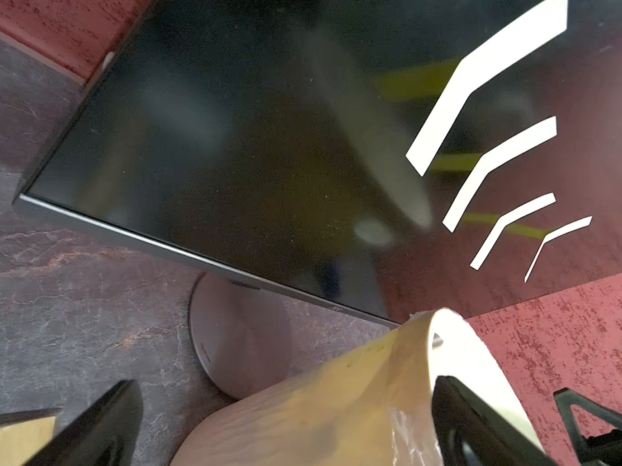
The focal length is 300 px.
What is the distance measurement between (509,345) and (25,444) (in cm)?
89.0

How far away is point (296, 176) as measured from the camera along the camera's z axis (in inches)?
6.37

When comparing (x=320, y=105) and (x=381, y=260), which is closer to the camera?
(x=320, y=105)

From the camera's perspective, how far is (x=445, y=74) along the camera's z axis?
0.128 meters

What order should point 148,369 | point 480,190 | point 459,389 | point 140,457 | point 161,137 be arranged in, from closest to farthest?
point 459,389, point 161,137, point 480,190, point 140,457, point 148,369

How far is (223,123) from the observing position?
12.5 cm

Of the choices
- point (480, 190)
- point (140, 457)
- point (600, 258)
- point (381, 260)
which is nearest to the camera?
point (480, 190)

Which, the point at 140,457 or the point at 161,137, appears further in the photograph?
the point at 140,457

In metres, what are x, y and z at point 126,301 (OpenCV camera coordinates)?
(-0.219, 0.076, 0.347)

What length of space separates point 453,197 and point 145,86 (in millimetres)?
190

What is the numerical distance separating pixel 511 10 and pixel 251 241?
169 millimetres

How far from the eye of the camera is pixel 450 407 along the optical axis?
91mm

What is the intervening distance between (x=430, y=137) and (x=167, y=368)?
0.364 meters

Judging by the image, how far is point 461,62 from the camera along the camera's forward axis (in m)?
0.124

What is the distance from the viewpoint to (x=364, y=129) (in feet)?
0.471

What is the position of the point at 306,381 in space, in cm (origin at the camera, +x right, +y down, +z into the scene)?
(-0.5, 11.9, 26.6)

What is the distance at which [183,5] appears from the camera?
0.087 m

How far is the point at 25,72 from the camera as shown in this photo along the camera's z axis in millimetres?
359

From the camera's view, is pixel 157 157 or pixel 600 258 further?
pixel 600 258

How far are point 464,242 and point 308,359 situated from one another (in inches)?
14.99

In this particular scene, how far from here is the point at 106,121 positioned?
11.2cm

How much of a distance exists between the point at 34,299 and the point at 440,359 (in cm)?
41.4

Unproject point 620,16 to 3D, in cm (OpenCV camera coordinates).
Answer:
(11.7, -7.8, 12.2)
